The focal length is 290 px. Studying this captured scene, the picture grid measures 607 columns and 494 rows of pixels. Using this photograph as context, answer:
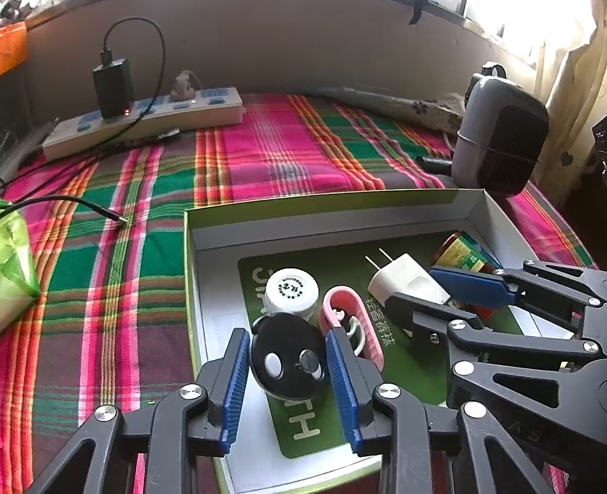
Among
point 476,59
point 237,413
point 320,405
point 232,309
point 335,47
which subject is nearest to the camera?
point 237,413

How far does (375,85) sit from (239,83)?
0.793ft

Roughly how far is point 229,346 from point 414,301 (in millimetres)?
90

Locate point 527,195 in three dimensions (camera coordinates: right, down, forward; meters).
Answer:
(0.324, -0.078, 0.322)

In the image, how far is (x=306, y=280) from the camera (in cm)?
14.9

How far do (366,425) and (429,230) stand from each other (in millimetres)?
184

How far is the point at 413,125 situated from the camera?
0.386 metres

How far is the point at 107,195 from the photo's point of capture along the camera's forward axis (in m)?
0.207

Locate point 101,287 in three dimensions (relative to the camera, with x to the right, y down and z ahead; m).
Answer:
(-0.126, 0.024, 0.149)

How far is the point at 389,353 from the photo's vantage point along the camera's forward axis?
0.482 feet

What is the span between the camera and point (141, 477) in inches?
3.38

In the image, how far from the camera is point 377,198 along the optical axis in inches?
7.45

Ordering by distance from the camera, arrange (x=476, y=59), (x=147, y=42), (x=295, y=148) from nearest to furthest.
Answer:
(x=295, y=148)
(x=147, y=42)
(x=476, y=59)

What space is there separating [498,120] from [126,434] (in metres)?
0.325

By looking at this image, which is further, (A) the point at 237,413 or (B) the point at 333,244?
(B) the point at 333,244

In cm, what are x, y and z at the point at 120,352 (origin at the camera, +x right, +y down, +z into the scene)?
(-9.8, 5.6, 12.6)

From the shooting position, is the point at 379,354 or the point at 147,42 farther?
the point at 147,42

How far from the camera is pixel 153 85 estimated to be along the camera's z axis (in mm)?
369

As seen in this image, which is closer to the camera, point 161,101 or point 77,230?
point 77,230

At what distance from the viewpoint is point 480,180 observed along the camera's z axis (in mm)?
254

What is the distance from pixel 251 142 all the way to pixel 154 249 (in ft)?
0.533

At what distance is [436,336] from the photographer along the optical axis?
11.9 cm

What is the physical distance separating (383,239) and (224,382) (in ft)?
0.510
